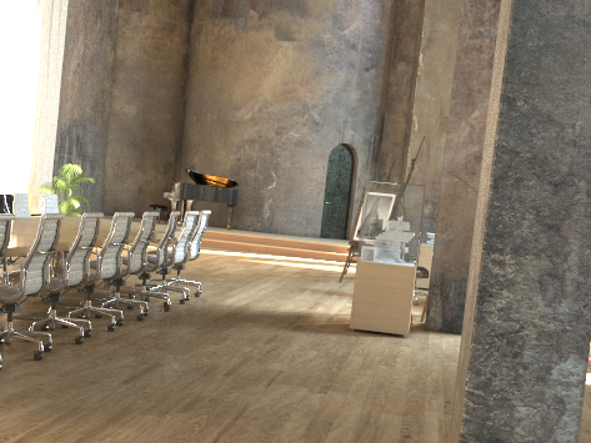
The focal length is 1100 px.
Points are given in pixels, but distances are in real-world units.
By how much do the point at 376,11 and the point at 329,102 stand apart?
2.54 metres

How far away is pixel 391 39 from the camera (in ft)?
88.9

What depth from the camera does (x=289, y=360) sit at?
878 cm

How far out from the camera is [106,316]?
9.37m

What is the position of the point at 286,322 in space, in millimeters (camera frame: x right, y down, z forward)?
(-91, 1047, 11295)

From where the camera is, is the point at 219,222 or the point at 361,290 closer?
the point at 361,290

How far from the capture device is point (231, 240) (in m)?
23.6

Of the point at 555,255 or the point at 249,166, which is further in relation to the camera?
the point at 249,166

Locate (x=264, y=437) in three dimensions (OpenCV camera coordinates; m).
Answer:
(-0.17, 1.18, 5.92)

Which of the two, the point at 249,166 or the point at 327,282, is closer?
the point at 327,282

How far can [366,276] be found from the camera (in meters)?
11.1

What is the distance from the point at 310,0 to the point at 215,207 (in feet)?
17.3

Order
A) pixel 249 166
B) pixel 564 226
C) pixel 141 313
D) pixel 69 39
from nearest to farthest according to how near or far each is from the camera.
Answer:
pixel 564 226 < pixel 141 313 < pixel 69 39 < pixel 249 166

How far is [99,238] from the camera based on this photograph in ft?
31.5

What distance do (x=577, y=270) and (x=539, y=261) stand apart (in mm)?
148

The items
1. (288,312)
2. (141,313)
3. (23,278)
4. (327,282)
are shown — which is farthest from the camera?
(327,282)

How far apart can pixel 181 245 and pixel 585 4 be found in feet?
27.7

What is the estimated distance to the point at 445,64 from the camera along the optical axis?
18.7 m

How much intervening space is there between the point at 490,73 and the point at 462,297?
7.91ft

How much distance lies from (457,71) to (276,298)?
371 centimetres

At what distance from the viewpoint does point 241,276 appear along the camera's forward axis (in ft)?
54.4

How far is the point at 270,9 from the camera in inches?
1009

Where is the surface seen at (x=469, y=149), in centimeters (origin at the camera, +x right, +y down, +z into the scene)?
(185, -77, 1184)
